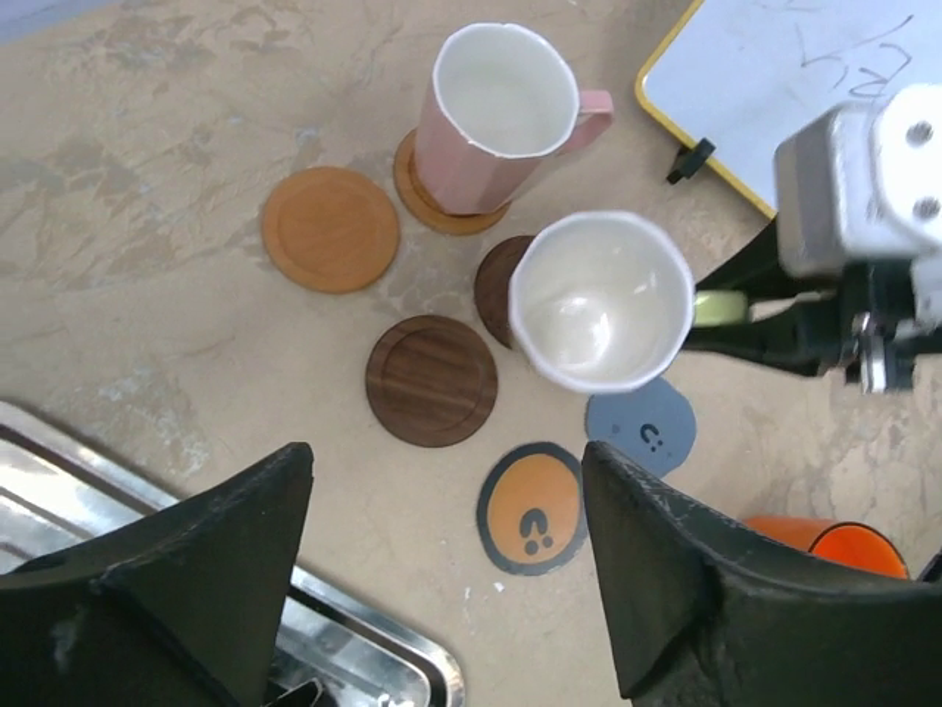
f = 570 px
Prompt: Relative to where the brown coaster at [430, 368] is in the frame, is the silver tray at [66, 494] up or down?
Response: down

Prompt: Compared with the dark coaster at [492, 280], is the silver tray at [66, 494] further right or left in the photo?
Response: left

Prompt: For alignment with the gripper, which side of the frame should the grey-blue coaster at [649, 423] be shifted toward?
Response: left

